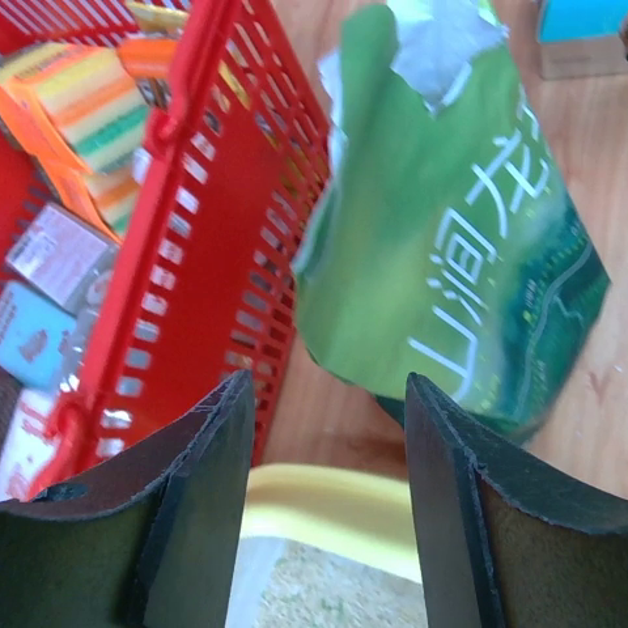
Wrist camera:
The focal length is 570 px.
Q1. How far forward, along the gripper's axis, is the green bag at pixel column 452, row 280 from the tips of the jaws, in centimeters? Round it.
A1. Approximately 10 cm

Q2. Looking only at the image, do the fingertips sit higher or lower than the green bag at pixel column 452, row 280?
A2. Lower

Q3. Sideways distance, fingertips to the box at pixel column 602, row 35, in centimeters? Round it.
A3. 20 cm right

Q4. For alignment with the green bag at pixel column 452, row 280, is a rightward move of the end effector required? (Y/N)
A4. Y

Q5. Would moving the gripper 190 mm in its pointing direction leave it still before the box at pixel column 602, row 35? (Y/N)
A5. Y

